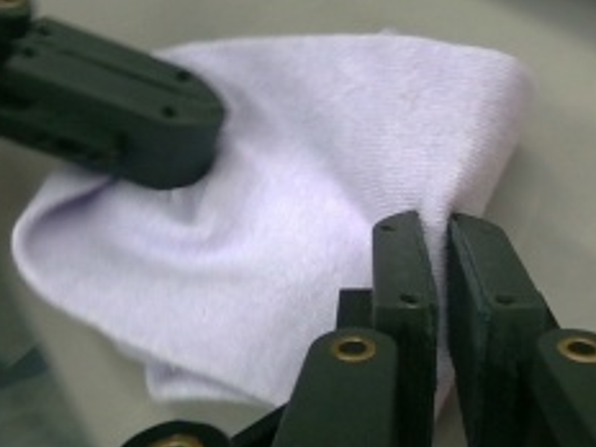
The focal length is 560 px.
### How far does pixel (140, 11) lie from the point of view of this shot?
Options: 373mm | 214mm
214mm

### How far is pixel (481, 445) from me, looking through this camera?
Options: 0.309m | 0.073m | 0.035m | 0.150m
0.073m

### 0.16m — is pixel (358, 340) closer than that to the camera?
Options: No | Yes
Yes

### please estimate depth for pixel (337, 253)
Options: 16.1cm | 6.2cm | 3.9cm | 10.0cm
10.0cm

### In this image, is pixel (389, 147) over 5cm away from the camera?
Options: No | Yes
Yes

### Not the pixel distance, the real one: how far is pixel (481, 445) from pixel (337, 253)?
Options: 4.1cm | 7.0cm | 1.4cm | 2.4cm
4.1cm

